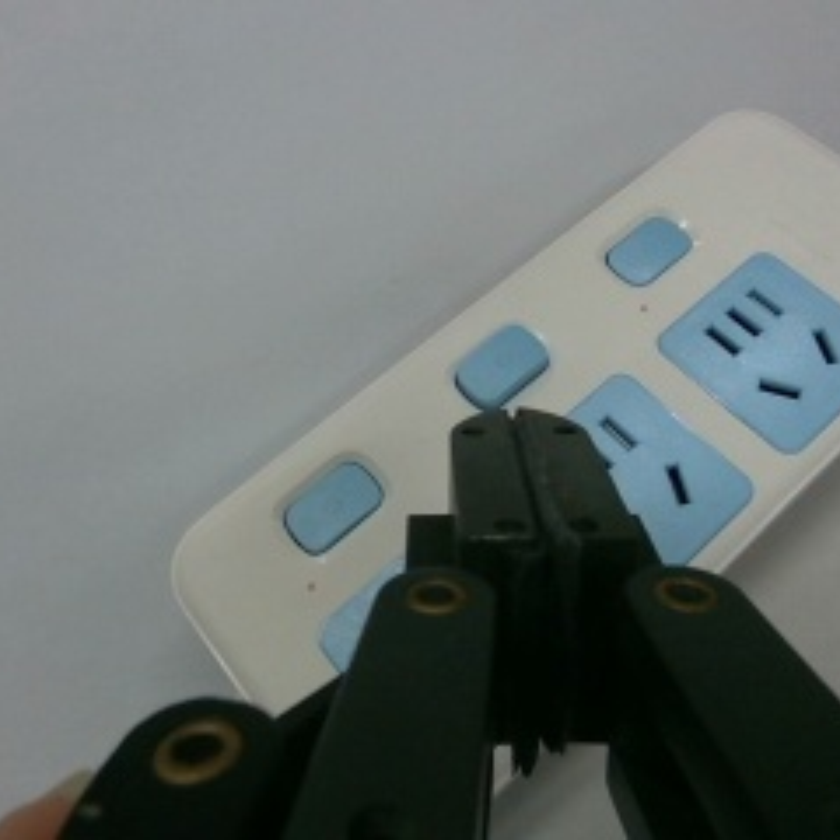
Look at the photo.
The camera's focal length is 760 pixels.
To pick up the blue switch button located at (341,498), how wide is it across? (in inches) ~0.5 inches.
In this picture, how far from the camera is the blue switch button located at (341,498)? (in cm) ~14.1 centimetres.
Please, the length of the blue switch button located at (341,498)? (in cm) ~1.8 centimetres.
